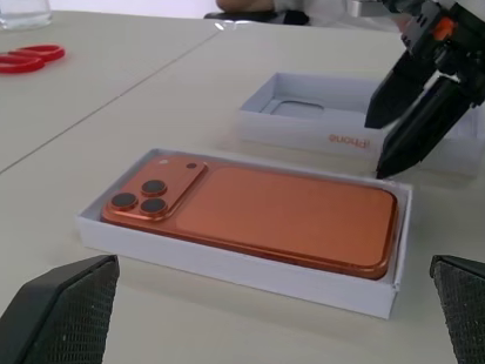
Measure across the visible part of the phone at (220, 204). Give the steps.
Actual size ≈ 15.4 cm
Edges: (122, 186), (392, 236)
Size in the image = √((392 − 122)² + (236 − 186)²) = 275 px
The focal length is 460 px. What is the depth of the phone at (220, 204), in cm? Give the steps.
Distance = focal length × actual size ÷ size in the image = 460 × 15.4 ÷ 275 = 25.8 cm
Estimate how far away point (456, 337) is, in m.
0.093
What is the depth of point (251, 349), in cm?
20.2
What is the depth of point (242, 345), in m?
0.204
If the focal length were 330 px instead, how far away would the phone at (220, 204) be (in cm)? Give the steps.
Distance = focal length × actual size ÷ size in the image = 330 × 15.4 ÷ 275 = 18.5 cm
